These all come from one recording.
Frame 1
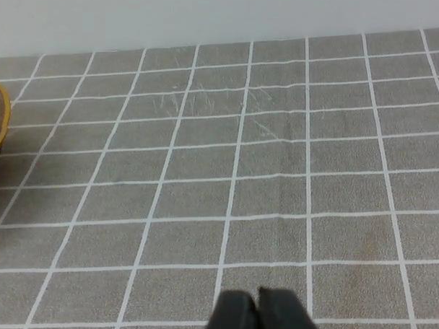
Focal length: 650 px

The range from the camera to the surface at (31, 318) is 13 in.
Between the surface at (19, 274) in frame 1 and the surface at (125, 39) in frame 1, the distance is 11 in.
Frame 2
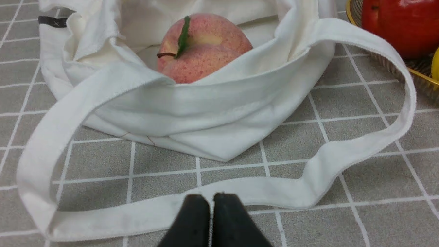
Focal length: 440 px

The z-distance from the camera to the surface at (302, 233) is 11 in.
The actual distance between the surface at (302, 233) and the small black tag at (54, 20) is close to 12 in.
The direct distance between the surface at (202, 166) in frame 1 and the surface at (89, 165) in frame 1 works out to 3 in.
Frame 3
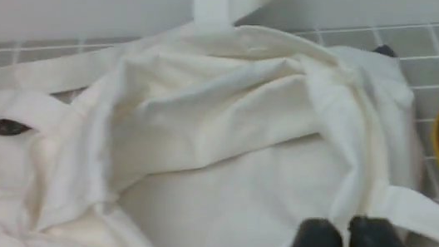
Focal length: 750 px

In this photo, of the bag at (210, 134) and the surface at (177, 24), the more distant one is the surface at (177, 24).
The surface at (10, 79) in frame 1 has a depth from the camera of 23 in.
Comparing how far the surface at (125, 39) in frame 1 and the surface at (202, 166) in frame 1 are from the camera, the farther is the surface at (125, 39) in frame 1.
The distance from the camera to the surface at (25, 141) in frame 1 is 19 in.
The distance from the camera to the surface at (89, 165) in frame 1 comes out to 18 in.
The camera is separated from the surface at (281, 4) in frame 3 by 24 in.
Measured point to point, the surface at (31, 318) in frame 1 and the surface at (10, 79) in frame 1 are 11 in apart.
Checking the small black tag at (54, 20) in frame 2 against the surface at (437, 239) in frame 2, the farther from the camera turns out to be the small black tag at (54, 20) in frame 2.
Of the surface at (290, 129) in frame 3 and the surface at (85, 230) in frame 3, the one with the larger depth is the surface at (290, 129) in frame 3.
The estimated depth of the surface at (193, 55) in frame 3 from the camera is 19 in.
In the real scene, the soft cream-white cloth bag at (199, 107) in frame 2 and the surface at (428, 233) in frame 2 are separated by 6 in, point to point.
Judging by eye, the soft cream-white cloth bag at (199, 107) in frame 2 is 11 in from the camera.
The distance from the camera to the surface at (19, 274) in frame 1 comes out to 15 in.
